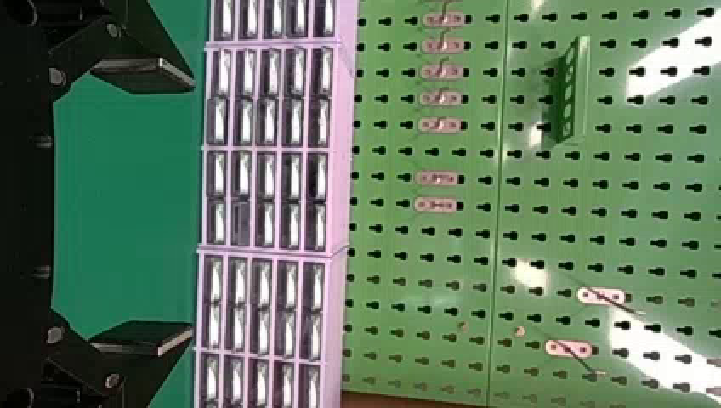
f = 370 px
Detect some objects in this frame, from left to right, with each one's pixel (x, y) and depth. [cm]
1. green pegboard: [128, 169], 45.0 cm
2. purple storage rack: [274, 242], 57.9 cm
3. green pegboard: [425, 187], 69.3 cm
4. green perforated bracket: [575, 65], 59.2 cm
5. green pegboard: [609, 255], 64.4 cm

